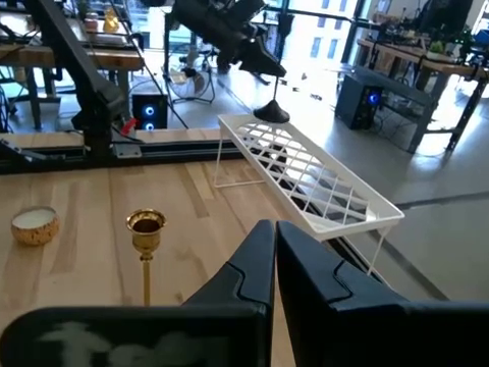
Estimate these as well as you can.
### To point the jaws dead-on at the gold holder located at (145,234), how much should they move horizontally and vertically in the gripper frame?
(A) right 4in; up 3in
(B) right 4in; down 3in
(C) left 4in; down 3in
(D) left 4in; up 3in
C

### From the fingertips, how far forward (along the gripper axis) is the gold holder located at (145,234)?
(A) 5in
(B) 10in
A

